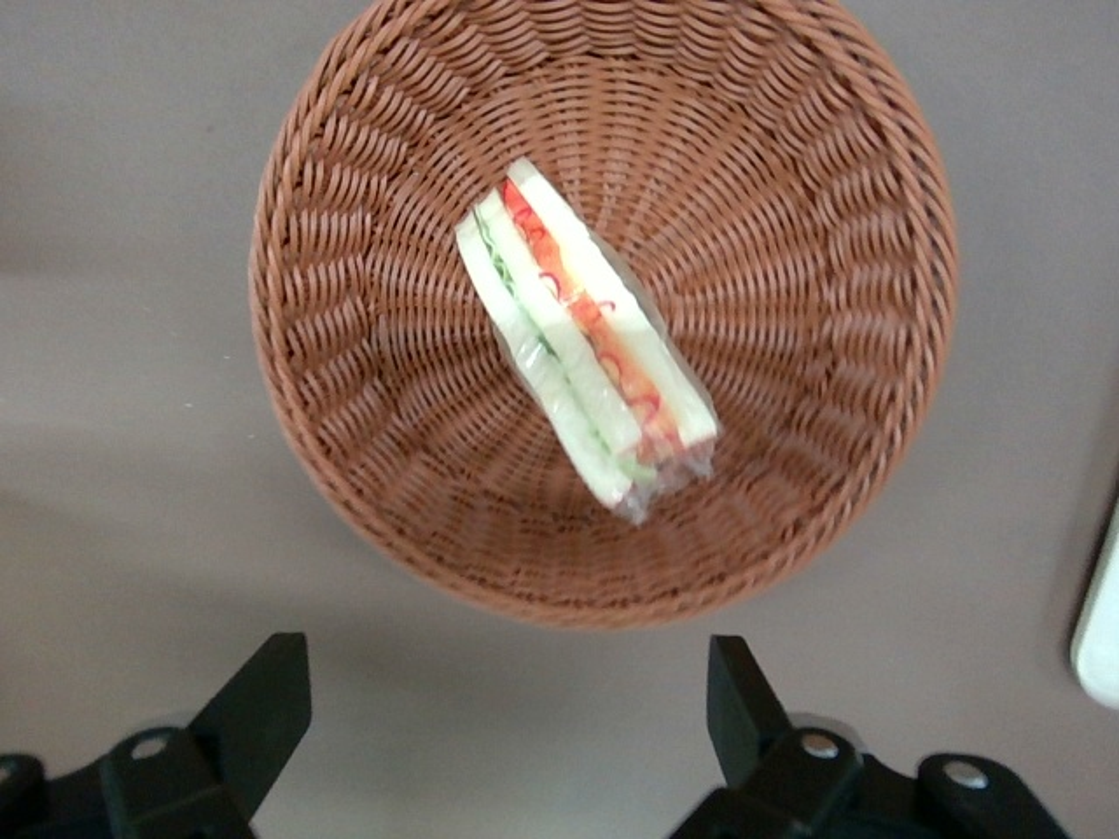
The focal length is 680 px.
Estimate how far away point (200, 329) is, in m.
0.35
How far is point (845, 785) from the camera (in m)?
0.10
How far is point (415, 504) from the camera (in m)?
0.33
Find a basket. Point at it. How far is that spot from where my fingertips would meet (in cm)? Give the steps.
Where the fingertips would meet: at (514, 645), depth ≈ 16.3 cm
Basket: at (352, 439), depth ≈ 32.3 cm
Ahead = object depth - fingertip depth = 32.3 - 16.3 = 16.0 cm
Right of the fingertips ≈ -8.9 cm
Down from the fingertips ≈ -4.7 cm
Distance = sqrt(ahead^2 + right^2 + down^2) = sqrt(16.0^2 + (-8.9)^2 + (-4.7)^2) = 18.9 cm
